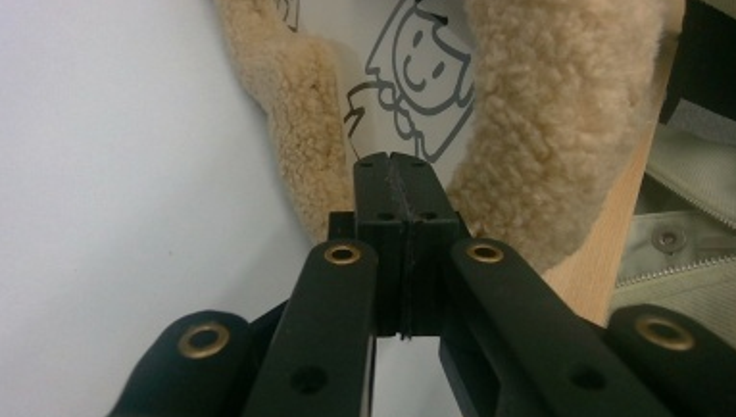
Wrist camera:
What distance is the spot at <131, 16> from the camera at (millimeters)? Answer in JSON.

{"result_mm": 203}

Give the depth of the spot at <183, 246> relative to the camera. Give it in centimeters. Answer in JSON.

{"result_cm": 15.1}

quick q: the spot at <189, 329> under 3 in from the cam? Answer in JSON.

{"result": true}

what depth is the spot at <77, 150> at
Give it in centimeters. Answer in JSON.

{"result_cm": 16.1}

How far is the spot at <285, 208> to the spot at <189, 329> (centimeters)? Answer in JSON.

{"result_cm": 11.0}

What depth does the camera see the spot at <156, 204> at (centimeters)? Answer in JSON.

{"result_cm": 15.7}

